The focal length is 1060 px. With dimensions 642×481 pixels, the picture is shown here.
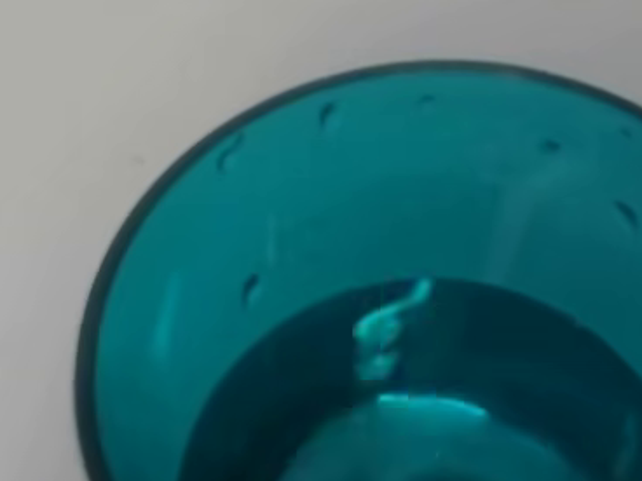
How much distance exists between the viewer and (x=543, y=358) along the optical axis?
155mm

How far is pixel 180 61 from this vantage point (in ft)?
0.81

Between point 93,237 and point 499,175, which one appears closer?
point 499,175

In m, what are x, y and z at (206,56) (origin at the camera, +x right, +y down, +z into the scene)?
(-0.026, -0.042, 0.248)

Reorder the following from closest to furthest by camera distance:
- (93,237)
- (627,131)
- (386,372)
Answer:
(627,131)
(386,372)
(93,237)

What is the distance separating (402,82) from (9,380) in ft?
0.37

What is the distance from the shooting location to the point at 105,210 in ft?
0.73

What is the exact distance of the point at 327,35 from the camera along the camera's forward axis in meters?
0.25

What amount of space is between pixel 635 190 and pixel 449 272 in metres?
0.04

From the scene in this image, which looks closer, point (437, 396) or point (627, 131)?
point (627, 131)

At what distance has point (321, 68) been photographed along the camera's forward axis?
243mm

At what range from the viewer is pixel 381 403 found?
0.17 metres

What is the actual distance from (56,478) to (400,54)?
12.0 cm

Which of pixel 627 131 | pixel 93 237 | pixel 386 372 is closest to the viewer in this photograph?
pixel 627 131

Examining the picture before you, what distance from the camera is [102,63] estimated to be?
249mm

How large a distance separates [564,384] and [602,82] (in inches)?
3.92

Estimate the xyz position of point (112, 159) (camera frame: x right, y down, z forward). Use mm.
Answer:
(-45, -18, 232)

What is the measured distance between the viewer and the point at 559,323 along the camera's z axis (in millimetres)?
148

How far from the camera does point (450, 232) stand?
0.14 meters

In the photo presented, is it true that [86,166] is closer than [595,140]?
No

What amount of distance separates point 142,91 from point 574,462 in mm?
132

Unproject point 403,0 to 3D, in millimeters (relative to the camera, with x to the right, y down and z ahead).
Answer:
(20, -56, 254)
